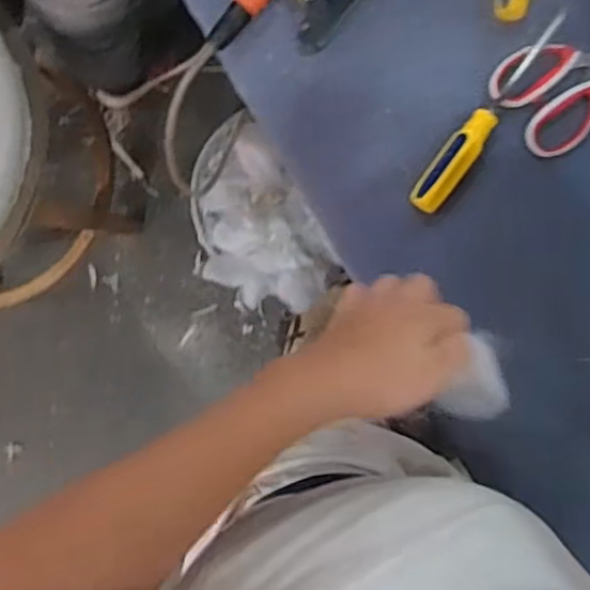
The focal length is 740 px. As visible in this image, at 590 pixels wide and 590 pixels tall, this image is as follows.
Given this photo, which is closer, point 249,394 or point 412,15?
point 249,394

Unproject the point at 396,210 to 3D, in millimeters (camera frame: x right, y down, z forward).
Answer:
(102, -86, 742)

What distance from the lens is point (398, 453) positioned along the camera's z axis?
61.0cm

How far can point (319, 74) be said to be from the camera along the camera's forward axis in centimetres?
73.3

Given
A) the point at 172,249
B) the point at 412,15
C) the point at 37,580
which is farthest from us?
the point at 172,249

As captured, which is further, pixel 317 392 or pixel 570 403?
pixel 570 403

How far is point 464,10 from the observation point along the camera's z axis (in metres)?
0.724

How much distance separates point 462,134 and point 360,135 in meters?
0.101

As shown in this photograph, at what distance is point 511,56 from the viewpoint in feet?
2.360

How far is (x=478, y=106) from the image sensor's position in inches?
28.52

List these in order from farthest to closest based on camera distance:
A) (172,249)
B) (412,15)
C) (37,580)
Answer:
(172,249)
(412,15)
(37,580)

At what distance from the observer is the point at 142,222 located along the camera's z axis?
1546 millimetres

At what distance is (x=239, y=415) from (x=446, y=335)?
0.152m

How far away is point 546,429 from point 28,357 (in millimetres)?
1157

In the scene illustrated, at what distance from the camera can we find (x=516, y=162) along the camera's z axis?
0.739 m

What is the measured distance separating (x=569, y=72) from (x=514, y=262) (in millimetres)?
200

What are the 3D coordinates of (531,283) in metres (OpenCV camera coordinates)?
(0.245, -0.012, 0.750)

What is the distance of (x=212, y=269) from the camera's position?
1.181 m

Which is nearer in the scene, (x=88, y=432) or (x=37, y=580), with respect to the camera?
(x=37, y=580)

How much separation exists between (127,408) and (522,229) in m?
1.073

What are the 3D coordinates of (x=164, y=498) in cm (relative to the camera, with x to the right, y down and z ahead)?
(-7.6, 11.9, 45.3)

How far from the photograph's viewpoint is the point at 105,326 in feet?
5.195

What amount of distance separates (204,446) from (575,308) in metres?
0.458
